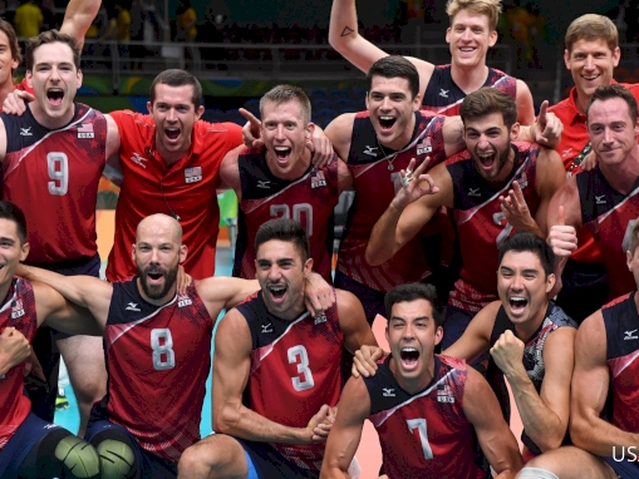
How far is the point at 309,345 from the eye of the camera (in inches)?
232

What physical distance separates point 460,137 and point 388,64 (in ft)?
1.93

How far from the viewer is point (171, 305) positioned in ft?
19.4

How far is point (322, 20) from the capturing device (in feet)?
66.4

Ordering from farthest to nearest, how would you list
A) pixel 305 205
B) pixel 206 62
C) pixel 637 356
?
pixel 206 62, pixel 305 205, pixel 637 356

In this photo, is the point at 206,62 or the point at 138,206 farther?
the point at 206,62

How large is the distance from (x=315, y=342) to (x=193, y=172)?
131 centimetres

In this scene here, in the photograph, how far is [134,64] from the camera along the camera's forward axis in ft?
55.8

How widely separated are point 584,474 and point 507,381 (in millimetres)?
646

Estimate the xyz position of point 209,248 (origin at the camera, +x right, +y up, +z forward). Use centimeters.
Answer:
(-67, -6, 668)

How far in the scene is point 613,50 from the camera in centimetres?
661

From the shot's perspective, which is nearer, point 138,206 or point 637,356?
point 637,356

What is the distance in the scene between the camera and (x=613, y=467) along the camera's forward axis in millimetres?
5331

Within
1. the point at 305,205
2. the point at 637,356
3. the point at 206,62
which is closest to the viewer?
the point at 637,356

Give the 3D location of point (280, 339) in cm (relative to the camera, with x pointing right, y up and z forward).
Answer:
(-21, -54, 588)

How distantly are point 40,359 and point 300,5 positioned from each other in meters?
14.9

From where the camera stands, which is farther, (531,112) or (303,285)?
(531,112)

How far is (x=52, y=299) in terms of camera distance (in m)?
5.89

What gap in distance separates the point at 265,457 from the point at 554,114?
8.18 ft

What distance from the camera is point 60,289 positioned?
597cm

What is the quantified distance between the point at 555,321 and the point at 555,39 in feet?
48.8

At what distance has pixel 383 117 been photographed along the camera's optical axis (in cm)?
616

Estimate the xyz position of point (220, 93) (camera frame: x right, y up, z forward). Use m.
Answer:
(-1.54, 2.27, 16.99)
